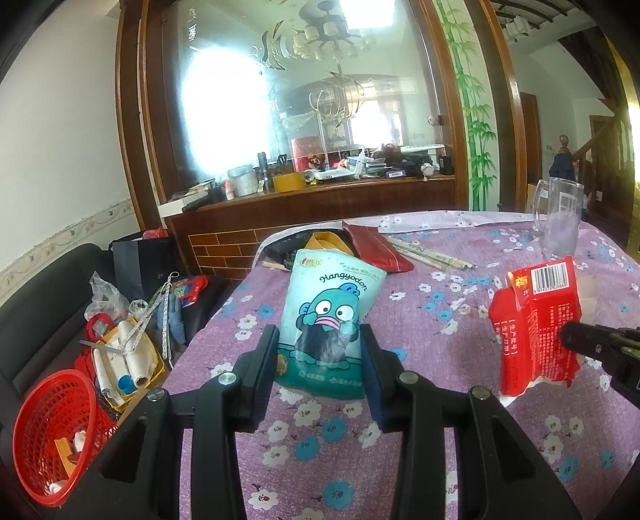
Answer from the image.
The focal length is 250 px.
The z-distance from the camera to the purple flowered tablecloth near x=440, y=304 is 28 cm.
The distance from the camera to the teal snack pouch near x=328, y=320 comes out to 11 cm.
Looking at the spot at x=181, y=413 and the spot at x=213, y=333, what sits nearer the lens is the spot at x=181, y=413.
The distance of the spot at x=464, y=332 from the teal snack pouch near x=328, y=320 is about 20 cm.
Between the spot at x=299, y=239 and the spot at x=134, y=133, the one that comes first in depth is the spot at x=299, y=239.
